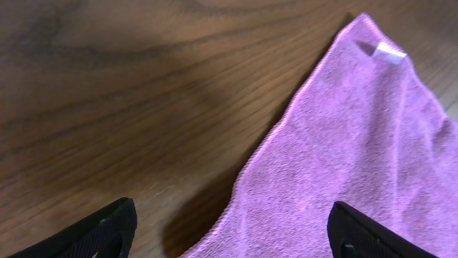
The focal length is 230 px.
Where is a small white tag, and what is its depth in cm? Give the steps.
Position in the image: (385, 53)
Edge pixels: (376, 48), (401, 61)
Span in pixels = sqrt((401 - 376)^2 + (61 - 48)^2) = 28 px
True span ≈ 2.6 cm
Distance from the camera = focal length * true span / span in pixels = 230 * 2.6 / 28 = 21.4 cm
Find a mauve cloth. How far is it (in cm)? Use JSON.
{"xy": [358, 147], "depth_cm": 18.6}
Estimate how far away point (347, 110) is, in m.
0.19
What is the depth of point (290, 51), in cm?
18.5
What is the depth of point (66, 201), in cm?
12.3
